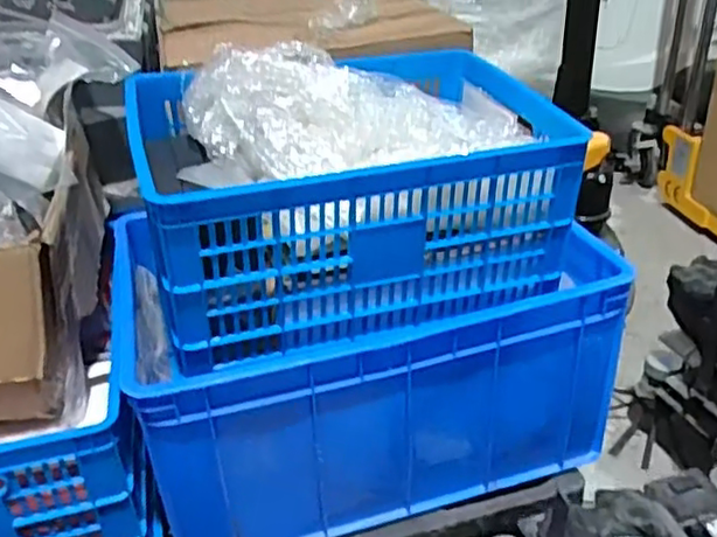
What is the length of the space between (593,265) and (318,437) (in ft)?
1.303

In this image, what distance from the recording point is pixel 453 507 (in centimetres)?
95.6

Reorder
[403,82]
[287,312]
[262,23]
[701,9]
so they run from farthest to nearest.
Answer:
[701,9] > [262,23] > [403,82] > [287,312]

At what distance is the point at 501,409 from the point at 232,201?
0.473m

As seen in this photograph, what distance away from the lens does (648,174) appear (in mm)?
1943

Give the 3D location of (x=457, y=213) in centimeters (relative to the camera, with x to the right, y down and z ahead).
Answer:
(10.5, -5.9, 78.2)

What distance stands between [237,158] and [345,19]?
0.420 m

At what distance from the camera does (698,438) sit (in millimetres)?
1133

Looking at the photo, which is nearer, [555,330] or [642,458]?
[555,330]

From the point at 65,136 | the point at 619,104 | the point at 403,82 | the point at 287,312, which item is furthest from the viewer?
the point at 619,104

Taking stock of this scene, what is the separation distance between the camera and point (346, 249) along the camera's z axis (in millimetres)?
765

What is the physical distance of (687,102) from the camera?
175.5cm

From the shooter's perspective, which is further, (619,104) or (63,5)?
(619,104)

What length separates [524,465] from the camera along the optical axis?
968mm

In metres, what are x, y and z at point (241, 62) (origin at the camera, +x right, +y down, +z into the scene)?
(-0.133, -0.234, 0.833)

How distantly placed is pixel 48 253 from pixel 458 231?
0.419 meters

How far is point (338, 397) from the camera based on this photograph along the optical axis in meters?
0.871

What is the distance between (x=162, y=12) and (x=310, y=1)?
0.268 metres

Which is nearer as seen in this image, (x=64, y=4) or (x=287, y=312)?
(x=287, y=312)

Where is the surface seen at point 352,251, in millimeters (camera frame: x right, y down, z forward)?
(-7, -18, 769)

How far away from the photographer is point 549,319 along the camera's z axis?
0.844 metres

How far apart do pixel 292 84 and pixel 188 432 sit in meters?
0.400

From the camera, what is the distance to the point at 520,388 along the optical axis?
36.61 inches
